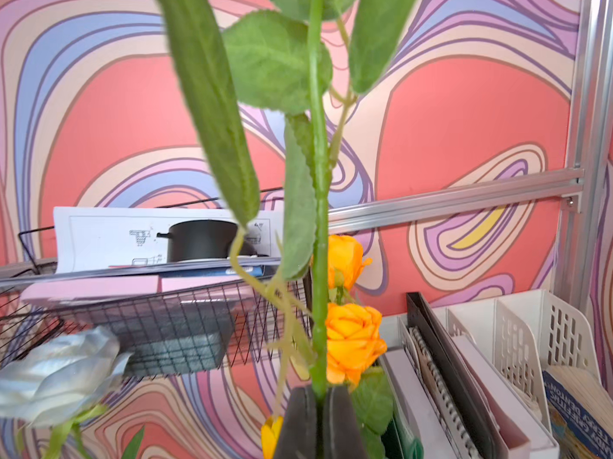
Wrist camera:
closest to cam between the spot at pixel (x=529, y=279) and the spot at pixel (x=486, y=16)?
the spot at pixel (x=486, y=16)
what is distance of the spot at pixel (x=422, y=148) to the camera
Measure in inches.
16.6 inches
What's the length of the vector from the spot at pixel (x=409, y=216) to the spot at pixel (x=66, y=217), in inches?
17.8 inches
